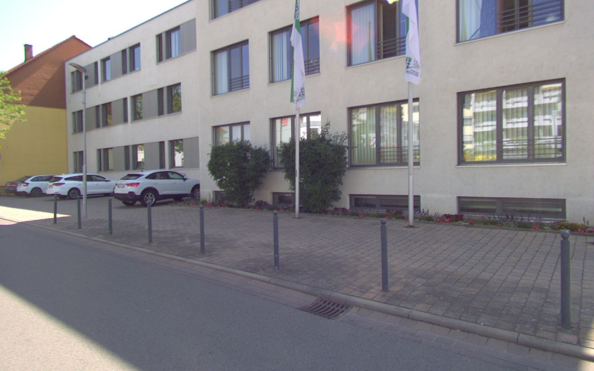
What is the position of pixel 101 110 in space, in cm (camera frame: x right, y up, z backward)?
(-1481, 554, -2738)

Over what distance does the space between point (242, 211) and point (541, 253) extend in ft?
29.6

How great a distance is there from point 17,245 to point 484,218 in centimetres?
1083

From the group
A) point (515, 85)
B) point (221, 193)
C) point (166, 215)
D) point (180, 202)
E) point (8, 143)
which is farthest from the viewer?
point (8, 143)

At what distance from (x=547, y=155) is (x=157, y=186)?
13883mm

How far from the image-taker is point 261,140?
1459cm

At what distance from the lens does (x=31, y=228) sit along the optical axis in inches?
430

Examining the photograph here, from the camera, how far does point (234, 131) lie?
53.0ft

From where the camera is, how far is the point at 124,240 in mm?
8375

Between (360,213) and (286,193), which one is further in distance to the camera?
(286,193)

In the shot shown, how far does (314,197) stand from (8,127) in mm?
28363

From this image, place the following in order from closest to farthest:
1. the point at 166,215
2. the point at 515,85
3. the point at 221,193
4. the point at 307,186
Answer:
1. the point at 515,85
2. the point at 307,186
3. the point at 166,215
4. the point at 221,193

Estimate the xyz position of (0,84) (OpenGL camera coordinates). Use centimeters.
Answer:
(-1889, 628, -2256)

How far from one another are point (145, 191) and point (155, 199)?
58 centimetres

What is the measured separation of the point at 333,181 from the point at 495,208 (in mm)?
4524

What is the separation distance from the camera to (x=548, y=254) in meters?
6.53

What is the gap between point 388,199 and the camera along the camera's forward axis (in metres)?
12.7

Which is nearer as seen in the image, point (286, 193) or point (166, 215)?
point (166, 215)

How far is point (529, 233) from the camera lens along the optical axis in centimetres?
815

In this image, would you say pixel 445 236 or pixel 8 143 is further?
pixel 8 143

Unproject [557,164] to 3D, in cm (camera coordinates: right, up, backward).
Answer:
(613, 50, -930)

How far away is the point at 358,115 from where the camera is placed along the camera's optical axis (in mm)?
12737

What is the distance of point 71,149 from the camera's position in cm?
3059
